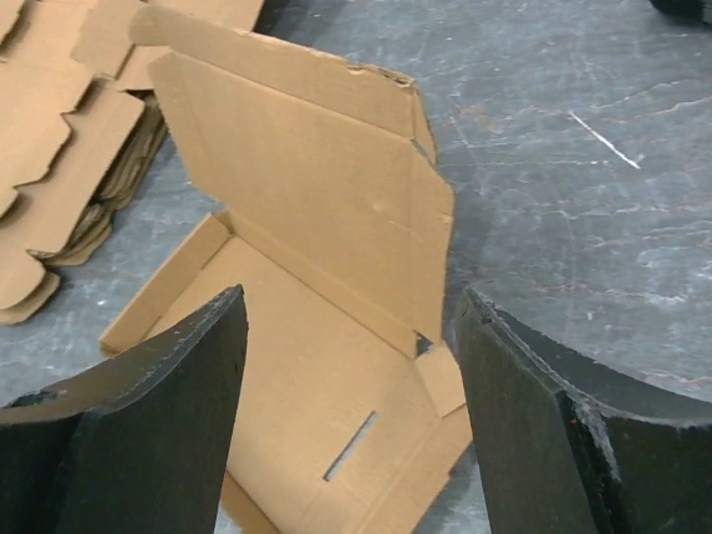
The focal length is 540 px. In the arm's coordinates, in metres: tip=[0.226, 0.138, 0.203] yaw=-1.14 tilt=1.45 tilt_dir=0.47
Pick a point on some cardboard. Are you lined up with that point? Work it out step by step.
Cardboard: at (298, 123)
Where the gripper would land if it went straight down: (470, 438)
Error right in the picture ≈ -0.051 m
Error up in the picture ≈ 0.136 m
Picture right, in the arm's axes = (cos(yaw), sin(yaw)) = (cos(-1.14), sin(-1.14)) = (0.418, -0.909)
Picture up, in the arm's axes = (-sin(yaw), cos(yaw)) = (0.909, 0.418)
Move = error right × picture right + error up × picture up = -0.051 × (0.418, -0.909) + 0.136 × (0.909, 0.418) = (0.102, 0.103) m
New position = tip + move = (0.226, 0.138) + (0.102, 0.103) = (0.328, 0.241) m
Distance to move = √(0.102² + 0.103²) = 0.145 m
Lined up (within 0.02 m)? 0.145 ≥ 0.02, so no
